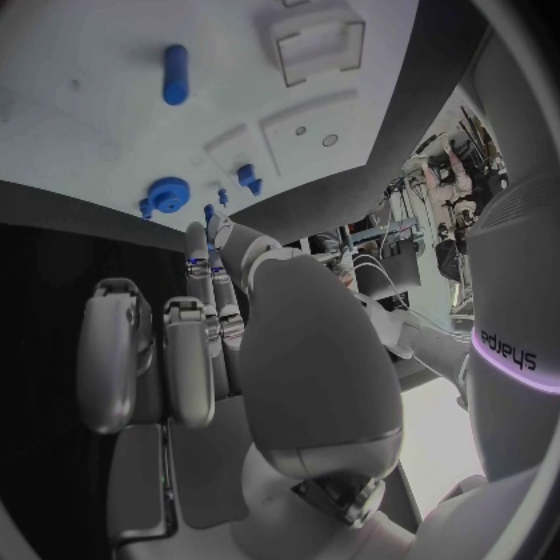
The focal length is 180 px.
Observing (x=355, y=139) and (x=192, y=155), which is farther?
(x=355, y=139)

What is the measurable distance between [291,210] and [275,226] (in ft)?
0.272

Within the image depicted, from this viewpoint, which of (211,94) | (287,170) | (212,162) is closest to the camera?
(211,94)

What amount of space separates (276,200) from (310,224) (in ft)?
0.761

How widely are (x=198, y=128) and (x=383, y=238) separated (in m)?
1.479

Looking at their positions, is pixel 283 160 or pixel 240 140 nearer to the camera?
pixel 240 140

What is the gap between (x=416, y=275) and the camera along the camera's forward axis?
4.257 feet

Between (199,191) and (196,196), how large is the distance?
0.047ft

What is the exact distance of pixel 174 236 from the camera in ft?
1.172

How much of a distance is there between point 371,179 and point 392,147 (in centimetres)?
10.9

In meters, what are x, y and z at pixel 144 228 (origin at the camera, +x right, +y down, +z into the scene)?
(-0.262, -0.084, 0.284)

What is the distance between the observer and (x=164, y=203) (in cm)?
20.5

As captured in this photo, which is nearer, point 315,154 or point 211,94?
point 211,94

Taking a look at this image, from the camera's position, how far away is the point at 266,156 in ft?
0.731

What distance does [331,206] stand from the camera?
47.9 cm

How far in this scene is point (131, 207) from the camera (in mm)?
203

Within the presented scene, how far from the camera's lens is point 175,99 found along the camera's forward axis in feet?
0.238

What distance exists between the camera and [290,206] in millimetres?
417

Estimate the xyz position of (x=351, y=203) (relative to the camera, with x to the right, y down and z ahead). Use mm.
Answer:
(210, -178, 491)

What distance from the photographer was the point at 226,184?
0.837 feet

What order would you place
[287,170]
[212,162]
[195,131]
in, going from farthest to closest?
[287,170] → [212,162] → [195,131]

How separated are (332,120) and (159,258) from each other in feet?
2.422

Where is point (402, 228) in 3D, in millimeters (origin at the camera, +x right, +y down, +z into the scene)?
(1000, -337, 1281)
